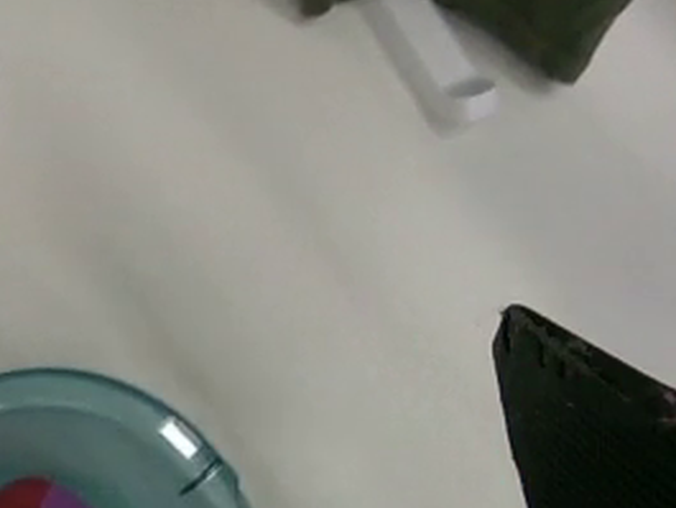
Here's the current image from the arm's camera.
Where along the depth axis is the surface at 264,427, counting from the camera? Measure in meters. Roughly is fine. Roughly 0.48 m.
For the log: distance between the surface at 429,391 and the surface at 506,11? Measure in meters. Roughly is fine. 0.22 m or so.
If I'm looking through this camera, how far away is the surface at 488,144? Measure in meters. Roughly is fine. 0.59 m or so.
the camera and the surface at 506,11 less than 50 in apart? Yes.
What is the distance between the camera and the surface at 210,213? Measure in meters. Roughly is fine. 0.50 m, roughly.
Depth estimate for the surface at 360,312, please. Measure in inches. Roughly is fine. Looks like 20 in.
